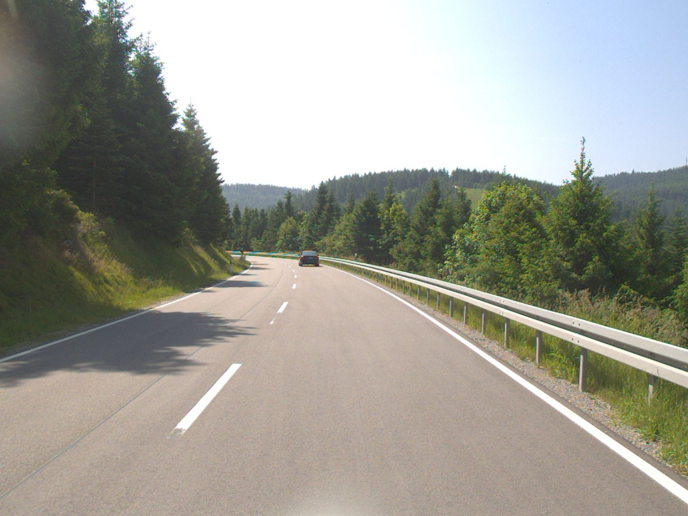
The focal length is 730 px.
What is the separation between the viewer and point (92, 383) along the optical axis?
8.83 meters

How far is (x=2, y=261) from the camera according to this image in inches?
778

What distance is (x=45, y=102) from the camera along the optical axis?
20067mm

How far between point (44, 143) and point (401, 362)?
41.3 ft

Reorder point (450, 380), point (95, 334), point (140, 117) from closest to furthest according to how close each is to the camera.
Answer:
point (450, 380), point (95, 334), point (140, 117)

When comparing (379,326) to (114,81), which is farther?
(114,81)

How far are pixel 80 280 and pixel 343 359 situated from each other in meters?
15.6

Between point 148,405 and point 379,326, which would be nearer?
point 148,405

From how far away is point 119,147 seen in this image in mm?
35045

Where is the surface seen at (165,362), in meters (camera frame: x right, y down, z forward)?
(-2.49, 1.39, 10.36)

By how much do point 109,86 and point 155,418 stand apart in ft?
123

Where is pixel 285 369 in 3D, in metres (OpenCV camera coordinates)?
(-0.75, 1.39, 9.60)

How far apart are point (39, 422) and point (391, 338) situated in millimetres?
7230

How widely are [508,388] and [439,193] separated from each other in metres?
59.7

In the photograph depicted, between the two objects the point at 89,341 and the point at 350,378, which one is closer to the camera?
the point at 350,378

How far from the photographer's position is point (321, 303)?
21527 mm

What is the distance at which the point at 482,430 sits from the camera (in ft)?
21.1

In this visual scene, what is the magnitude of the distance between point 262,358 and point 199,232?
5842 cm

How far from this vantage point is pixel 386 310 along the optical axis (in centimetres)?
1943

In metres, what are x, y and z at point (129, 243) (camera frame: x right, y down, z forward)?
(-10.02, -0.65, 34.51)

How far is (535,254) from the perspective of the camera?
27.7m

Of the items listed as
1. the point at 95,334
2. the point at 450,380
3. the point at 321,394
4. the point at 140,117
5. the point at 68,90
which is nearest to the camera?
the point at 321,394

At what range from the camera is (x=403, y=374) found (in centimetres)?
927
